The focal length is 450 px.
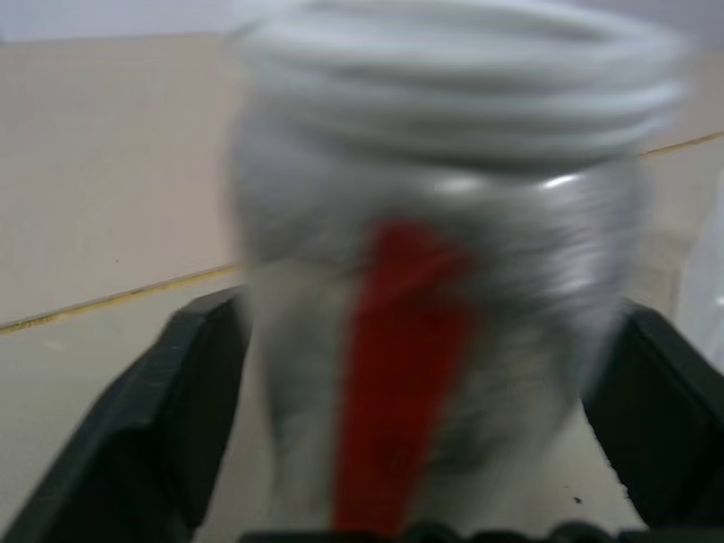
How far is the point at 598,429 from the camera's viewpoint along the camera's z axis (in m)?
0.081

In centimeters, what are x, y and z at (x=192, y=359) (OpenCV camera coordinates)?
(-2.6, 1.3, 6.8)

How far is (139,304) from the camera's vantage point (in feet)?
0.502

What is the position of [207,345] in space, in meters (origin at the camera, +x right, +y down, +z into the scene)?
(-0.025, 0.012, 0.072)

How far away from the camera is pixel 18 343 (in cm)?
13.8

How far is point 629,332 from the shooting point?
2.91 inches

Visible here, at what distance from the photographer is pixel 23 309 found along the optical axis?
149mm

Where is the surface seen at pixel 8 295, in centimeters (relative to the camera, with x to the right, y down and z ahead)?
(-12.3, 0.8, 15.3)

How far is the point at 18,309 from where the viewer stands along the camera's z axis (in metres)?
0.149

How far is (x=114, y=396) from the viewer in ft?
0.205

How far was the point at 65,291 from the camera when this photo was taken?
0.156 m

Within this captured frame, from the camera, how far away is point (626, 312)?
0.076 metres
